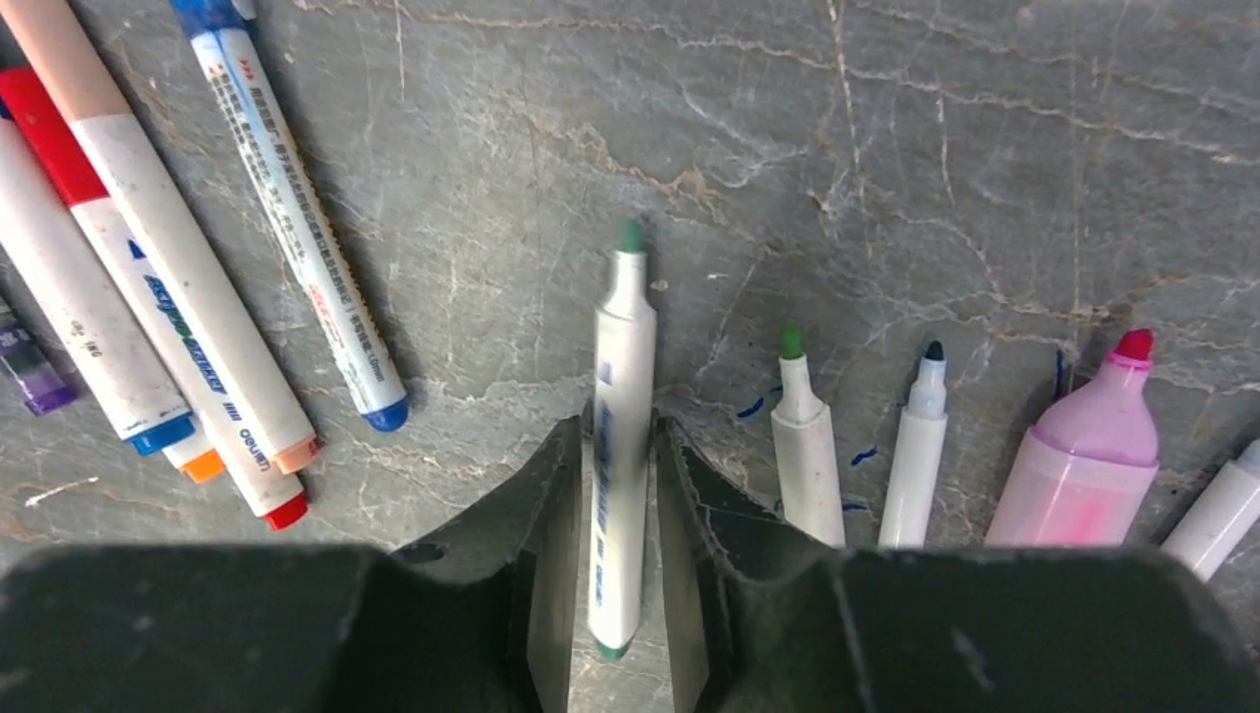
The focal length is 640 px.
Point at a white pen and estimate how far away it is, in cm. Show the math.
Position in the image: (290, 222)
Edge pixels: (269, 221), (316, 200)
Span in pixels = √((316 - 269)² + (221 - 200)²) = 51 px
Physical span ≈ 1.1 cm
Distance from the camera = focal length × physical span / span in pixels = 640 × 1.1 / 51 = 13.8 cm
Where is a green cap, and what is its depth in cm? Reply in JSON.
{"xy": [794, 349], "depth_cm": 13.5}
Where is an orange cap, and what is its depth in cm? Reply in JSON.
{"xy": [202, 467], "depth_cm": 17.1}
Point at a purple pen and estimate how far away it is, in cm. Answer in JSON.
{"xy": [45, 392], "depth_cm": 17.7}
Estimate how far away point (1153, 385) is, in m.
0.13
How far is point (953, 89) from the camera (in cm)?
11.8
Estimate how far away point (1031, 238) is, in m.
0.12
